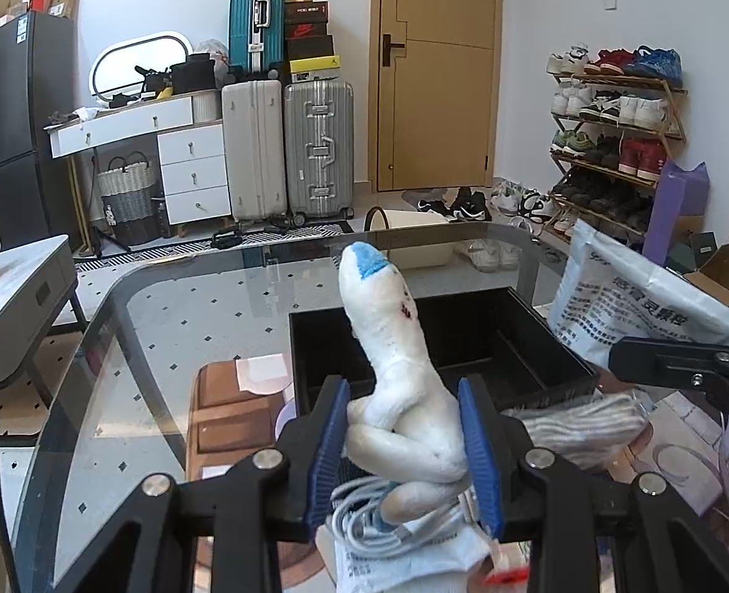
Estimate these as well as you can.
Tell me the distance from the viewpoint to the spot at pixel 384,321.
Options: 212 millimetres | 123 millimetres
123 millimetres
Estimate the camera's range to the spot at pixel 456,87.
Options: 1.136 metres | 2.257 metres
2.257 metres
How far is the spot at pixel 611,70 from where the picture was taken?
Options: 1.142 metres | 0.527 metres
1.142 metres
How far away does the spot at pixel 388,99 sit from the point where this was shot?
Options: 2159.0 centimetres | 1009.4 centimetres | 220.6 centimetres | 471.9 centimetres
220.6 centimetres
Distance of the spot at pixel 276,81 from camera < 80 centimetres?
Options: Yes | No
No
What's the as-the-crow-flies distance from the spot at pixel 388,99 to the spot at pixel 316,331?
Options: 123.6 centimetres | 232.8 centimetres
232.8 centimetres
